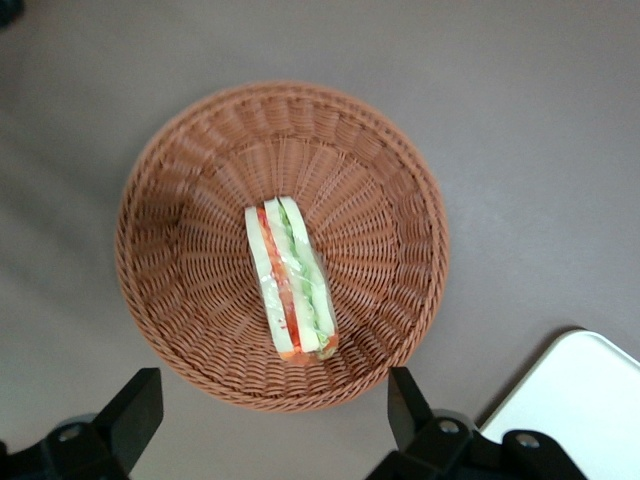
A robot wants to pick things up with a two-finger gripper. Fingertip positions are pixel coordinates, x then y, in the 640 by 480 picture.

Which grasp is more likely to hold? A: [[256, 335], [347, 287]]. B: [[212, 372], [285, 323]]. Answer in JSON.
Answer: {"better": "A", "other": "finger_hits_object"}

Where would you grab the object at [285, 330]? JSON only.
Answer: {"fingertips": [[257, 327], [342, 290]]}

